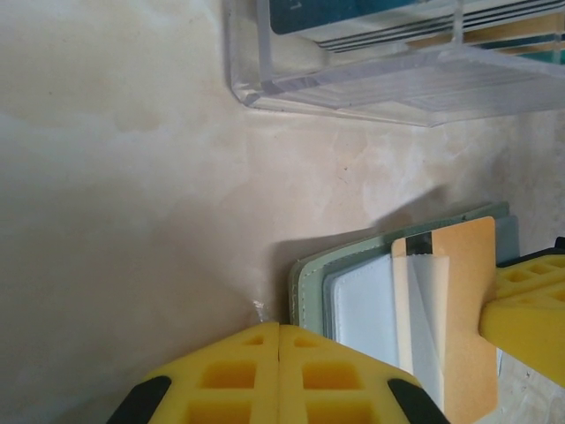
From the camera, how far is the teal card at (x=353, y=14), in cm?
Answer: 7.0
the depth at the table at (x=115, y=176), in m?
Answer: 0.070
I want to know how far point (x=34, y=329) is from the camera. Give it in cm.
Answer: 6.3
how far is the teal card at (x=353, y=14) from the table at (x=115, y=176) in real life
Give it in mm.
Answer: 58
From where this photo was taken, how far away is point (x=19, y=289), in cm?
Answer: 6.1
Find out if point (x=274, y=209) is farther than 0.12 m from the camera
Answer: No.
